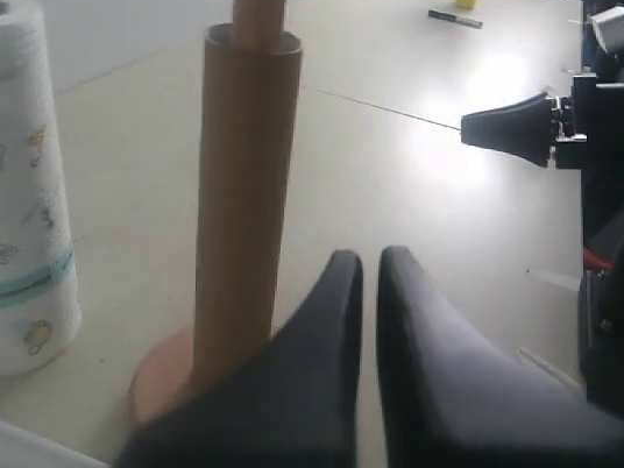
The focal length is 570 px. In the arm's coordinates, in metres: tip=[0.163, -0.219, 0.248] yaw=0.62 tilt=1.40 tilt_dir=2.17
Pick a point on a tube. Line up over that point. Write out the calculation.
Tube: at (242, 201)
Where the gripper would land: below the image
Offset right in the image: about -0.057 m
Offset up in the image: about 0.163 m
Image right, in the arm's axes = (cos(yaw), sin(yaw)) = (cos(0.62), sin(0.62)) = (0.814, 0.581)
Image up, in the arm's axes = (-sin(yaw), cos(yaw)) = (-0.581, 0.814)
Move = offset right * image right + offset up * image up = -0.057 * (0.814, 0.581) + 0.163 * (-0.581, 0.814) = (-0.141, 0.100) m
Target = tip + move = (0.163, -0.219) + (-0.141, 0.100) = (0.022, -0.119) m
Length of the move = sqrt((-0.141)^2 + 0.100^2) = 0.173 m
Lined up before moving (within 0.02 m)? 0.173 >= 0.02, so no
